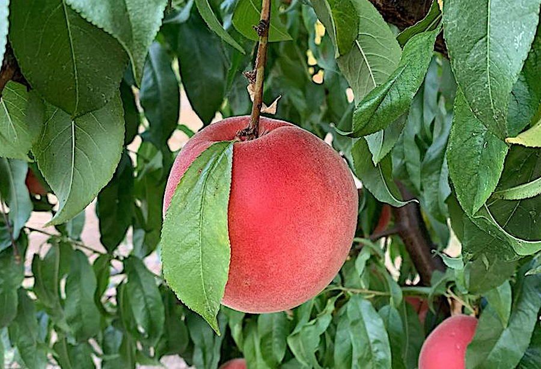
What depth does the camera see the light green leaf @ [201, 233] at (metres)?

0.373 metres

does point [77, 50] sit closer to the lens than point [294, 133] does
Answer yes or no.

yes

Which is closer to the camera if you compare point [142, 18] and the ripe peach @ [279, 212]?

point [142, 18]

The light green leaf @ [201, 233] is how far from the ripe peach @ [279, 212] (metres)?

0.042 metres

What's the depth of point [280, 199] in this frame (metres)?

0.402 metres

